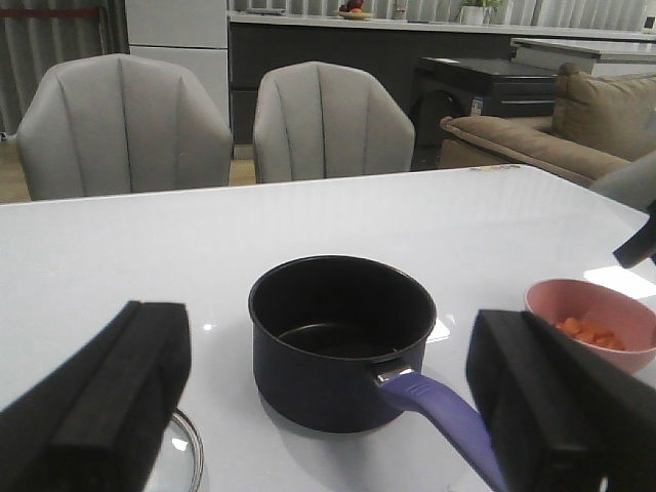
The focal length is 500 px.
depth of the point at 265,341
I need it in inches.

16.2 in

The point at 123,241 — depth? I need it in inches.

28.5 in

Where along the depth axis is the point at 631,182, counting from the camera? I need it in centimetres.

100.7 cm

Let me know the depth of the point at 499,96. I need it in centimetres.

207.7 cm

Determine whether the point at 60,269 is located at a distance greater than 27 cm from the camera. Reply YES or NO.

YES

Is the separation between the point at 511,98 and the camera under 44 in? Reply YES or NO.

NO

